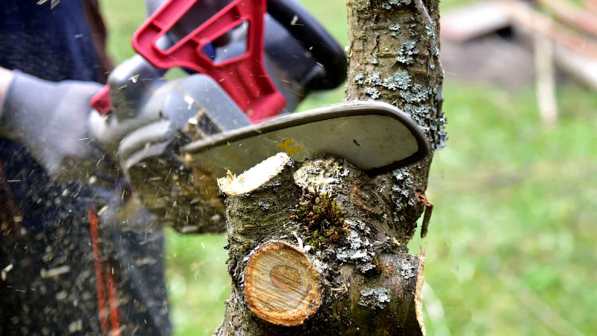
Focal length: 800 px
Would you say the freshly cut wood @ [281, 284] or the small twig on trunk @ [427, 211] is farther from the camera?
The small twig on trunk.
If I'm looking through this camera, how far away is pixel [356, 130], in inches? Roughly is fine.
35 in.
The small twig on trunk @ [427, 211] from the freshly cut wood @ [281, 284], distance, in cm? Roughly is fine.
24 cm.
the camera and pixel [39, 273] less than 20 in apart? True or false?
False.
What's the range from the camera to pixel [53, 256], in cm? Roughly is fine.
131 cm.
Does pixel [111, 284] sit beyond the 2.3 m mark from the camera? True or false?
False.
